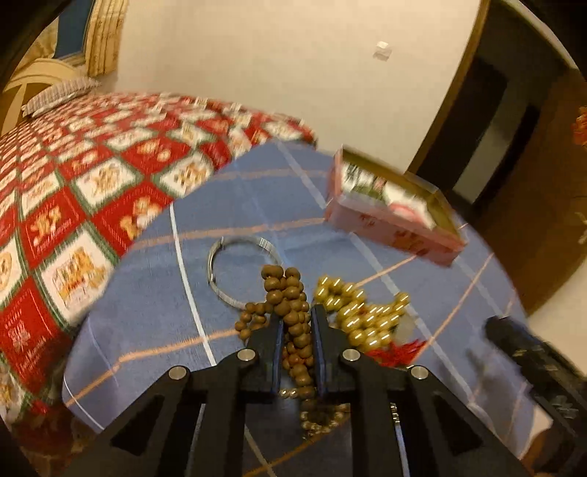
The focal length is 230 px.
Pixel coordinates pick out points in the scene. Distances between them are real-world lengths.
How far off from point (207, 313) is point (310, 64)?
1.48m

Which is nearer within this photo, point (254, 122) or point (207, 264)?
point (207, 264)

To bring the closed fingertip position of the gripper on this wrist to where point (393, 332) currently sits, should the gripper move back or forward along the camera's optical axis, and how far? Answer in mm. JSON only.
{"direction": "forward", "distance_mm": 30}

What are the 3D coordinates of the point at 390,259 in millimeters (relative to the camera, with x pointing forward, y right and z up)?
(243, 109, -8)

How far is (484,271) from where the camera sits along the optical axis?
29.3 cm

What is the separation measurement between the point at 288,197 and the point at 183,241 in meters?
0.14

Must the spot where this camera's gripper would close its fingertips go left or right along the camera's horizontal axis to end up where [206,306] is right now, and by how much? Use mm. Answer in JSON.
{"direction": "left", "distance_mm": 60}

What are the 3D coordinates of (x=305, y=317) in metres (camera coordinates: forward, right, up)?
(0.115, 0.005, -0.034)

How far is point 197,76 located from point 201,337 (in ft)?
6.21

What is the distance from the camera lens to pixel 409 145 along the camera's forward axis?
114.9 centimetres

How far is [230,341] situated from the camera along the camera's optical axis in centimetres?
13.2

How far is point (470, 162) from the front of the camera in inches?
84.34

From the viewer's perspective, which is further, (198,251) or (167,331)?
(198,251)

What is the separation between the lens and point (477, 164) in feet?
6.91

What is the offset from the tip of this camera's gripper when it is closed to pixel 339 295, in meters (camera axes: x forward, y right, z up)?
(0.039, 0.033, 0.002)

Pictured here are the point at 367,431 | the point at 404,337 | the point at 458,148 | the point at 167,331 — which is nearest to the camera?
the point at 367,431

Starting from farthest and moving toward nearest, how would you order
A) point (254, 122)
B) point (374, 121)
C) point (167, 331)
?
point (374, 121), point (254, 122), point (167, 331)

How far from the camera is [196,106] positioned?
46.4 centimetres

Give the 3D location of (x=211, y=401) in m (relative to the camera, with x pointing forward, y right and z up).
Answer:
(0.055, -0.026, -0.045)

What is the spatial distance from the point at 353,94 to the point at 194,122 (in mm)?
1129

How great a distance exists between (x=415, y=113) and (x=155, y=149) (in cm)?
135.4

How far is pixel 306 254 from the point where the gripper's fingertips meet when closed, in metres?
0.09

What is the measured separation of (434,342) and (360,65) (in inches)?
55.81

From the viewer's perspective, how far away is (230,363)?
76mm

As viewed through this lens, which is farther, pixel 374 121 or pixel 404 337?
pixel 374 121

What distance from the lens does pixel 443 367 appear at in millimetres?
160

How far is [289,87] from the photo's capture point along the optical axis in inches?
45.26
